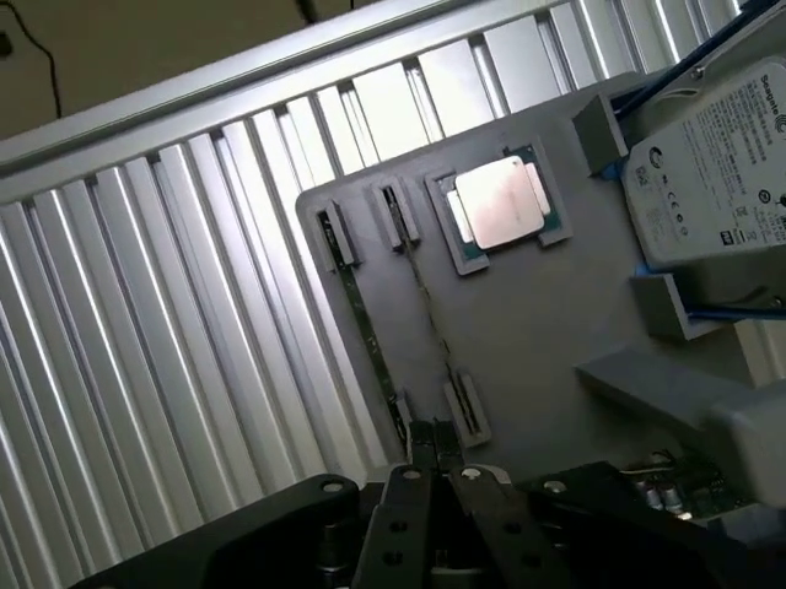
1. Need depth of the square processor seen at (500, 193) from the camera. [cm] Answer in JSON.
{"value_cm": 25}
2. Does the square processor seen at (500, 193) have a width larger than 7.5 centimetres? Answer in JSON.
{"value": false}
